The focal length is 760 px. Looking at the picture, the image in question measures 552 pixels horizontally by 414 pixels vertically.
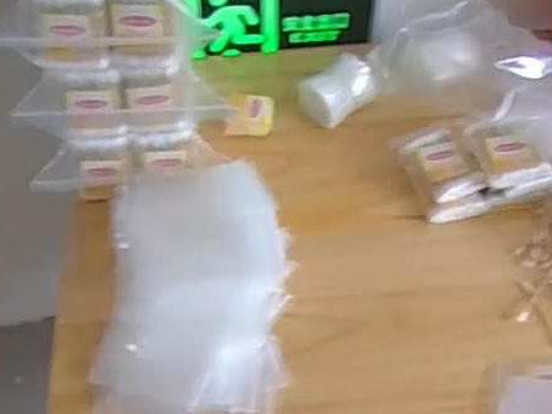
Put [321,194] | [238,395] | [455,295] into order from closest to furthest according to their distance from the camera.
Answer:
[238,395] → [455,295] → [321,194]

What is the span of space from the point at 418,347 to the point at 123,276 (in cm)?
24.9

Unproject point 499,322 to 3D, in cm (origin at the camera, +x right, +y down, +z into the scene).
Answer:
(18.7, 9.7, 63.7)

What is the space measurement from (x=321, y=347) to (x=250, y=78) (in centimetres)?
37.2

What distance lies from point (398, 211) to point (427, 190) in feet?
0.111

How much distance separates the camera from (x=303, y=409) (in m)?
0.598

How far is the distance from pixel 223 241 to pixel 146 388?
13.1cm

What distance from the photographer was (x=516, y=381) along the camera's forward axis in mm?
601

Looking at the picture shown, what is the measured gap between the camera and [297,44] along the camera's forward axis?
88.2cm

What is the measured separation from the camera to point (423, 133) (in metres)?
0.743

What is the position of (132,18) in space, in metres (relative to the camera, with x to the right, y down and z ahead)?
(-0.115, -0.152, 0.611)

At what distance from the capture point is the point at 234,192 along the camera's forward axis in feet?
2.198

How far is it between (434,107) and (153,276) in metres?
0.362

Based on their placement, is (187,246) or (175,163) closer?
(187,246)

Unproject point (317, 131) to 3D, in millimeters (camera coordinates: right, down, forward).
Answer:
(43, -79, 789)

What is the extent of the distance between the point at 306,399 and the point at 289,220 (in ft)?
0.562

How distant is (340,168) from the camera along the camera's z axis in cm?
74.3

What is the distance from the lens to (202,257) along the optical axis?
24.99 inches

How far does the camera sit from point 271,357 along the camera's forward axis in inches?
24.28

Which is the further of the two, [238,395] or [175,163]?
[175,163]

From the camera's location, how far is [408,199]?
71.2 cm

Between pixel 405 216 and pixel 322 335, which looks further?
pixel 405 216

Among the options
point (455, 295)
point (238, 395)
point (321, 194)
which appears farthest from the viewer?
point (321, 194)
